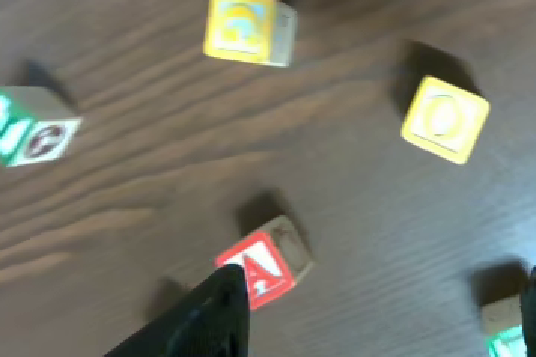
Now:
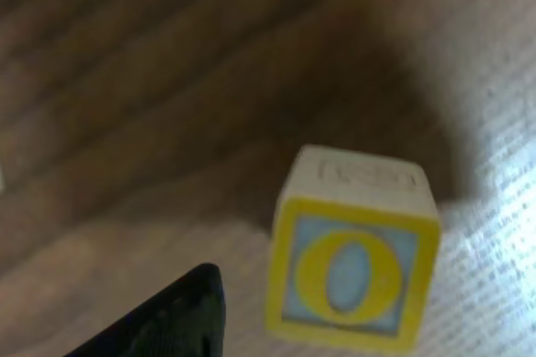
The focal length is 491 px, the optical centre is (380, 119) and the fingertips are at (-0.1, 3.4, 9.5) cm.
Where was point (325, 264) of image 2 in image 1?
[434, 110]
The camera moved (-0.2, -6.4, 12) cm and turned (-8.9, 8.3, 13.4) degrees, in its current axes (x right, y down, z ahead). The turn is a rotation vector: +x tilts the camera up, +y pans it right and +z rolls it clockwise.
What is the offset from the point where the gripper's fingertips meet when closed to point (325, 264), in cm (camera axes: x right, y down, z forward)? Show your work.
Match in image 1: (434, 110)
Lens distortion: small
Without the rotation = (434, 110) rotated by (8.9, -8.3, -13.4) degrees = (351, 30)
Parallax in y = 30 - 264 = -234 px
Pixels from centre = 30 - 119 = -89 px
Depth = (focal length · move down - pixels from centre · move ahead) / parallax = (491 · (-6.4) - (-89) · 12) / (-234) = (-3142.4 - (-1068)) / (-234) = -2074.4 / (-234) = 8.9 cm
Right of the camera = (x - centre x) · depth / focal length = (325 - 380) · 8.9 / 491 = -1.0 cm
Down from the camera = (y - centre y) · depth / focal length = (264 - 119) · 8.9 / 491 = 2.6 cm
From the fingertips = (right, down, depth) - fingertips = (-1.0, 2.6, 8.9) - (-0.1, 3.4, 9.5) = (-0.9, -0.8, -0.6) cm
If I closed now, would that point be between the fingertips? yes
